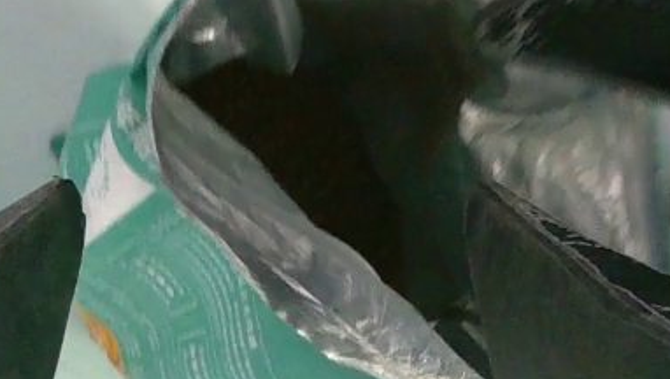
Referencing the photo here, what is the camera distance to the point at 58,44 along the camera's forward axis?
483 millimetres

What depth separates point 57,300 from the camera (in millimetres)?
134

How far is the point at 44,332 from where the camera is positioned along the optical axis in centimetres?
12.7

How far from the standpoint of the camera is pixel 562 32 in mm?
180

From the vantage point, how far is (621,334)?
3.36 inches

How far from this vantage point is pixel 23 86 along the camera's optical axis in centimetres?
46.7

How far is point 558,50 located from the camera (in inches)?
7.23

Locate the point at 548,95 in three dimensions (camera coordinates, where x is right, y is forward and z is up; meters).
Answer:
(0.055, 0.200, 0.025)

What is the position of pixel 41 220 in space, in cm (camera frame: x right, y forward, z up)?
(-4.9, 12.3, -0.5)

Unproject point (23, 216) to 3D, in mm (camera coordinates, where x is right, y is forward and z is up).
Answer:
(-51, 119, -4)

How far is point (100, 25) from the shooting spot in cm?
50.0

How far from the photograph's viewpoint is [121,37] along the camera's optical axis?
505 millimetres
